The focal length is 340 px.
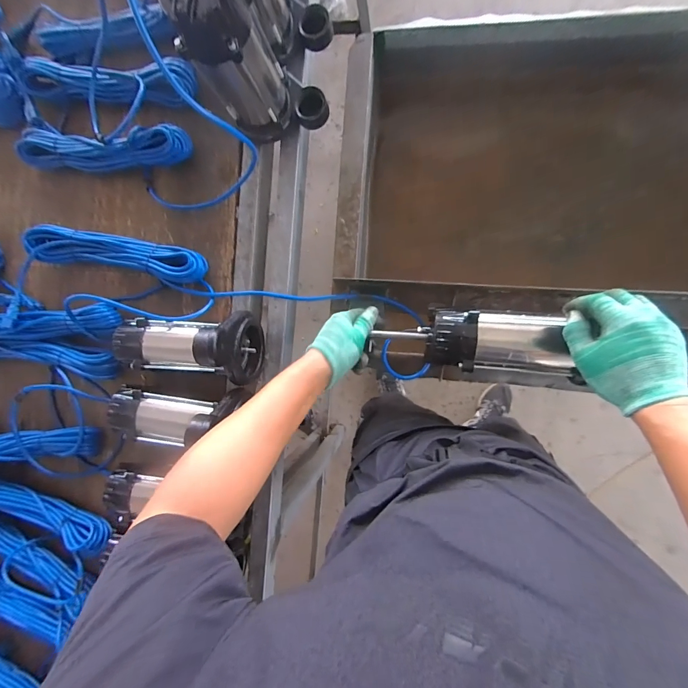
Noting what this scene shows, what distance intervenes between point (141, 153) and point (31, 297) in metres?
0.368

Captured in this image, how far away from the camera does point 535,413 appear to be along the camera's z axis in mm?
1290

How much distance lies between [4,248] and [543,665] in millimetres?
997

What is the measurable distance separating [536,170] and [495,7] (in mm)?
1072

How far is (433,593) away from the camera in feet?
0.686

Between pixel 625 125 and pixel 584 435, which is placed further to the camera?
pixel 584 435

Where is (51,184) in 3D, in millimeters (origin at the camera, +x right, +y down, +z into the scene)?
(-584, -320, 680)

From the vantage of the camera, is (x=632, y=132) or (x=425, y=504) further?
(x=632, y=132)

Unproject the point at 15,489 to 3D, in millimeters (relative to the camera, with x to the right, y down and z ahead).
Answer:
(-659, 292, 684)

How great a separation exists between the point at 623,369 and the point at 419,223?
555 millimetres

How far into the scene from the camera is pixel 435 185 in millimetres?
748

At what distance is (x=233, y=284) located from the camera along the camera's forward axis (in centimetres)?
62.7

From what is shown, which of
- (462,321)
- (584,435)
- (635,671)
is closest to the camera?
(635,671)

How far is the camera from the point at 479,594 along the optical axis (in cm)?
21.4

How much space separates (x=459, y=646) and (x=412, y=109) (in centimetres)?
82.0

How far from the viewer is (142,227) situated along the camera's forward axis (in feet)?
2.143

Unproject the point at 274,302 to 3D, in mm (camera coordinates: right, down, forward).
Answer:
(-126, -76, 618)

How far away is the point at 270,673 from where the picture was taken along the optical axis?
0.189 m

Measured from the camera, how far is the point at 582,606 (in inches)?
8.56

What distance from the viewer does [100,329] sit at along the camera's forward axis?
24.92 inches

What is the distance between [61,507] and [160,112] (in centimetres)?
79.4

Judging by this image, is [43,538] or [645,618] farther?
[43,538]

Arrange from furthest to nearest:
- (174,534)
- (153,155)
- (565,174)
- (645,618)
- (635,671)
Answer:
(565,174)
(153,155)
(174,534)
(645,618)
(635,671)
